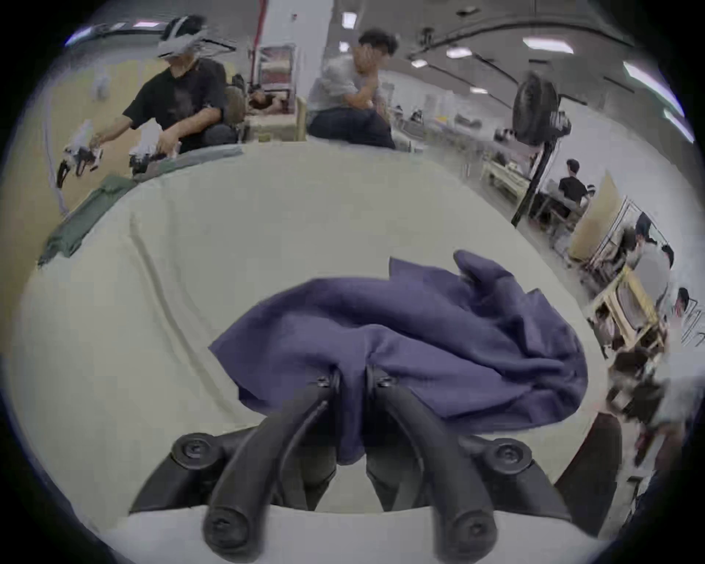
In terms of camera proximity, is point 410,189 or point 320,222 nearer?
point 320,222

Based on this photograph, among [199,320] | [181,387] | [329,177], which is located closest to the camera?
[181,387]

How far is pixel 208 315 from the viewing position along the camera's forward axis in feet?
0.707

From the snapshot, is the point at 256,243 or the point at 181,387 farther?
the point at 256,243

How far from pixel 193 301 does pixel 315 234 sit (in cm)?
22.8

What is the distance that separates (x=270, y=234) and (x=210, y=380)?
255 mm

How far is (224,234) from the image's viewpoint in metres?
0.325

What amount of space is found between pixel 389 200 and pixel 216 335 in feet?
1.654

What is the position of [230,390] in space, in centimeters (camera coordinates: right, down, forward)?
(-12.1, 10.8, 16.6)

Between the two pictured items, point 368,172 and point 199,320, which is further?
point 368,172

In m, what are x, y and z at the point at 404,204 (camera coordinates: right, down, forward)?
(0.140, -0.210, 0.529)

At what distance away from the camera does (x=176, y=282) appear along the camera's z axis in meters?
0.235

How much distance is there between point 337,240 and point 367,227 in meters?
0.083

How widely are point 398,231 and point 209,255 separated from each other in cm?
35.8

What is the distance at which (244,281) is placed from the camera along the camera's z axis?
0.862 feet

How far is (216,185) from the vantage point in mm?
472

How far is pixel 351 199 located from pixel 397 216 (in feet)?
0.397

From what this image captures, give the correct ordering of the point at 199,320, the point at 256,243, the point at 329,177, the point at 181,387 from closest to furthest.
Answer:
the point at 181,387
the point at 199,320
the point at 256,243
the point at 329,177

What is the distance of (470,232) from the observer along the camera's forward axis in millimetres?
498

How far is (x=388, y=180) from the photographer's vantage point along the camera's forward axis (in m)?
0.653

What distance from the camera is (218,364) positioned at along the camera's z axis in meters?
0.181

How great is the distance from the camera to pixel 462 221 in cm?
53.9

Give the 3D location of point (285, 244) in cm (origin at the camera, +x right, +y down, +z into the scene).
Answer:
(-11.0, -6.2, 33.0)
